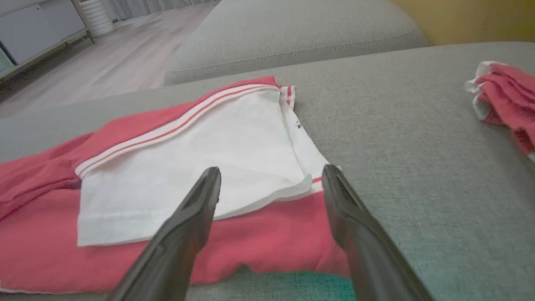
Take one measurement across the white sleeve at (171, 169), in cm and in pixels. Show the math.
Actual span ≈ 15.5 cm
Edges: (81, 195), (306, 131)
Span in the image = √((306 − 81)² + (195 − 131)²) = 234 px
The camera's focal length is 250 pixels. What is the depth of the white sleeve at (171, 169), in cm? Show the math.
Distance = focal length × actual span ÷ span in the image = 250 × 15.5 ÷ 234 = 16.6 cm
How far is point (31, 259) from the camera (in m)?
0.14
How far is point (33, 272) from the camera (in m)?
0.14
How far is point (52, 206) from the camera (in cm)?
17.4
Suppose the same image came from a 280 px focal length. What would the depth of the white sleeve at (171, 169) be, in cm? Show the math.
Distance = focal length × actual span ÷ span in the image = 280 × 15.5 ÷ 234 = 18.5 cm
